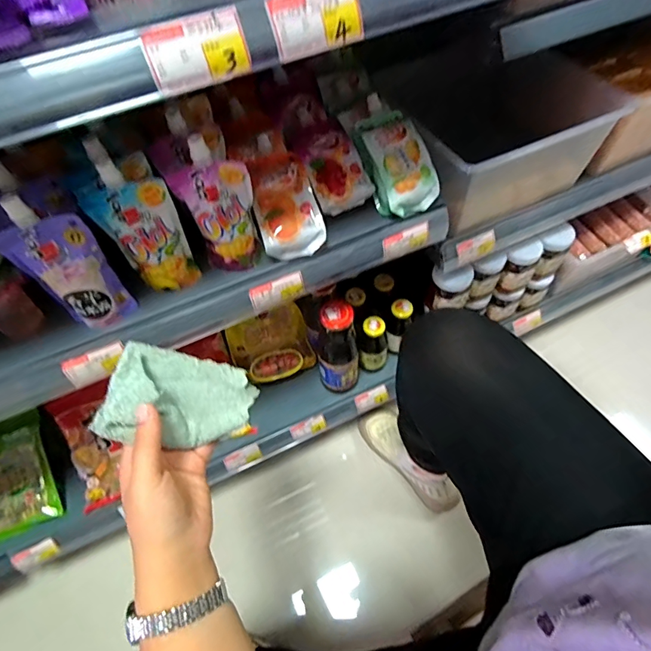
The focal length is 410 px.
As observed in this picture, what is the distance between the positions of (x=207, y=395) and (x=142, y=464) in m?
0.08

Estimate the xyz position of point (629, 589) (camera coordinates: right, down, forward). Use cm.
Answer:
(18.2, 15.8, 24.7)

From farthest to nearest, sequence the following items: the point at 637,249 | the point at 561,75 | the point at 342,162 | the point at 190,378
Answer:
the point at 637,249
the point at 561,75
the point at 342,162
the point at 190,378

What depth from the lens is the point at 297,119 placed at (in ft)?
1.88

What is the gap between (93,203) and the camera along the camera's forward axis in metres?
0.42

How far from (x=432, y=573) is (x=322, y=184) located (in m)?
0.77

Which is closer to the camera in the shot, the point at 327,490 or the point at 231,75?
the point at 231,75

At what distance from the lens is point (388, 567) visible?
848 mm

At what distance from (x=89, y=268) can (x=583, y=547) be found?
1.765 feet

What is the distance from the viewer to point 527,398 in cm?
45.9

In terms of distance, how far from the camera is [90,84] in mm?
300

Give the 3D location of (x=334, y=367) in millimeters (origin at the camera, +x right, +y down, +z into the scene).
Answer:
(16, 76, 745)

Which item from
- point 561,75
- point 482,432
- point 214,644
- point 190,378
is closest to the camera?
point 214,644

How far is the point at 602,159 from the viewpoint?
26.99 inches

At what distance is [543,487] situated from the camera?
446mm

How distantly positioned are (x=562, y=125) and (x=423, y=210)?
1.056ft

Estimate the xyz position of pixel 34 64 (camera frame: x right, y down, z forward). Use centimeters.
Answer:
(-19.7, -17.7, 27.9)

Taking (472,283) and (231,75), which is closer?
(231,75)

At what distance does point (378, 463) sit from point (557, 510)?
494mm

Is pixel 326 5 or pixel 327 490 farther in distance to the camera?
pixel 327 490

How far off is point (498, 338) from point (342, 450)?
54.3 cm

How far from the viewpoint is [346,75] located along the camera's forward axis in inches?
23.39

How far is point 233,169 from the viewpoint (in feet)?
1.42
